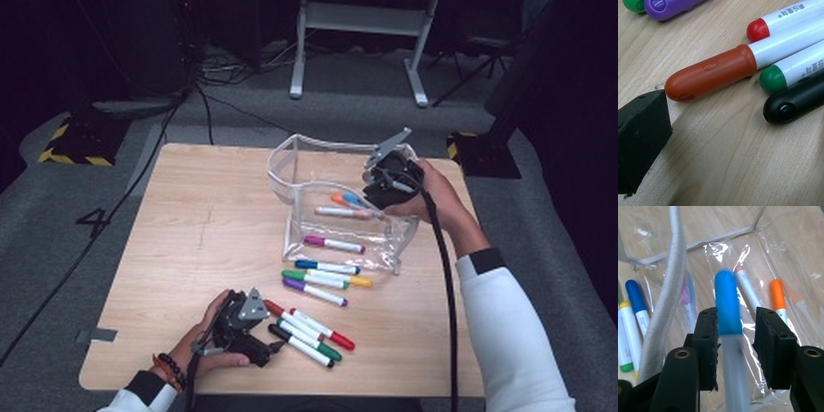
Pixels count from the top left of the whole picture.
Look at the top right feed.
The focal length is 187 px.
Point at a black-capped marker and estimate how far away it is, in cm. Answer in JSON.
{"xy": [810, 92], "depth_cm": 8.6}
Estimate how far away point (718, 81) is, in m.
0.093
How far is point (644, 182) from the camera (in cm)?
8.6
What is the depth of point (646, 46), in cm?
11.7
